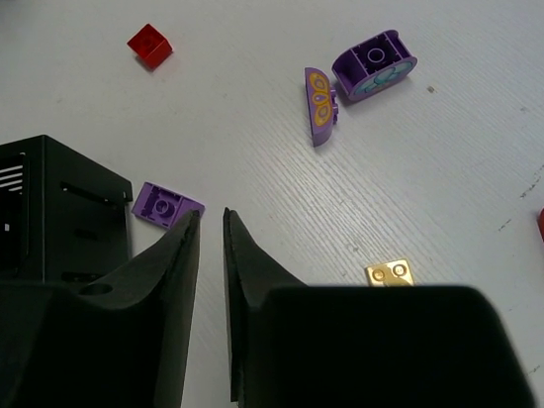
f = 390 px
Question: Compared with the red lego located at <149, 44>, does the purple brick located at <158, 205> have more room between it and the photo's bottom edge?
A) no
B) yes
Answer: A) no

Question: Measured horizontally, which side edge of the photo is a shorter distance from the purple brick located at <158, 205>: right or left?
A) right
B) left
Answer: B) left

